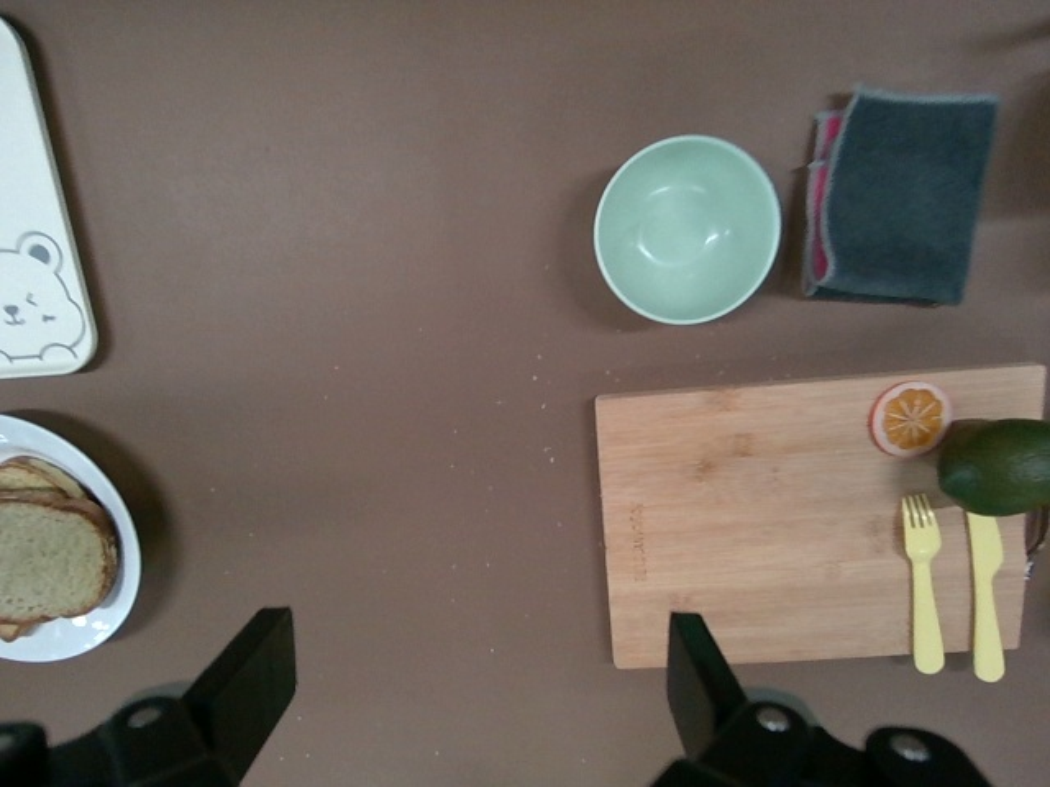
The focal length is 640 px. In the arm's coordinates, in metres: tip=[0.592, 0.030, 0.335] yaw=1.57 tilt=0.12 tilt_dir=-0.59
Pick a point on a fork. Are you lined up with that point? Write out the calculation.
Fork: pixel (921, 523)
Spot straight below the gripper: (540, 379)
Gap right in the picture ≈ 0.291 m
Gap up in the picture ≈ -0.108 m
Picture right, in the arm's axes = (cos(yaw), sin(yaw)) = (cos(1.57), sin(1.57)) = (0.001, 1.000)
Picture up, in the arm's axes = (-sin(yaw), cos(yaw)) = (-1.000, 0.001)
Move = gap right × picture right + gap up × picture up = 0.291 × (0.001, 1.000) + (-0.108) × (-1.000, 0.001) = (0.108, 0.291) m
New position = tip + move = (0.592, 0.030) + (0.108, 0.291) = (0.700, 0.321) m
Distance to move = √(0.108² + 0.291²) = 0.310 m
Lined up (within 0.02 m)? 0.310 ≥ 0.02, so no
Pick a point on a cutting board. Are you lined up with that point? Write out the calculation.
Cutting board: pixel (752, 495)
Spot straight below the gripper: (540, 379)
Gap right in the picture ≈ 0.164 m
Gap up in the picture ≈ -0.090 m
Picture right, in the arm's axes = (cos(yaw), sin(yaw)) = (cos(1.57), sin(1.57)) = (0.001, 1.000)
Picture up, in the arm's axes = (-sin(yaw), cos(yaw)) = (-1.000, 0.001)
Move = gap right × picture right + gap up × picture up = 0.164 × (0.001, 1.000) + (-0.090) × (-1.000, 0.001) = (0.090, 0.164) m
New position = tip + move = (0.592, 0.030) + (0.090, 0.164) = (0.682, 0.194) m
Distance to move = √(0.090² + 0.164²) = 0.187 m
Lined up (within 0.02 m)? 0.187 ≥ 0.02, so no
